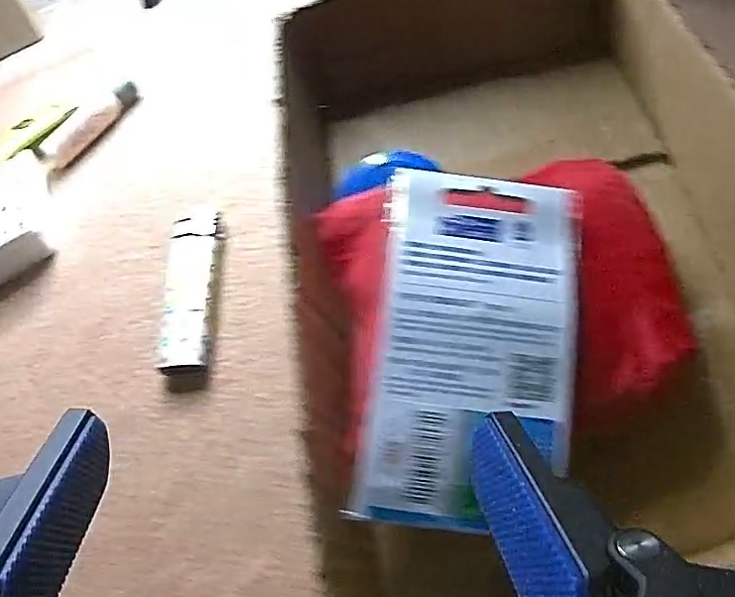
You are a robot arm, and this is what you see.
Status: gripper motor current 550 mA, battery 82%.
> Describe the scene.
An open cardboard box sits on a brown surface, holding a red fabric item, a printed pack and a shiny blue object. A narrow pale object lies beside the box, with more items further left. Two blue and black gripper jaws reach in from the bottom.
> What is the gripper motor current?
The gripper motor current is 550 mA.
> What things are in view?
An open cardboard box, a red fabric item, a blue-and-white printed pack, a round blue object, a narrow pale object, a few items at the left and two gripper jaws are in view.
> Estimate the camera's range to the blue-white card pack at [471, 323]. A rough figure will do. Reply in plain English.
The camera is 17 centimetres from the blue-white card pack at [471, 323].
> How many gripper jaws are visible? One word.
Two
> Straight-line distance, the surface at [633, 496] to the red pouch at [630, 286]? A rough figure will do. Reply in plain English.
About 7 centimetres, straight-line.
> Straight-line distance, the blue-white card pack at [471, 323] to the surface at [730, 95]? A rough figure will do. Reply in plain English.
The distance is about 14 centimetres.
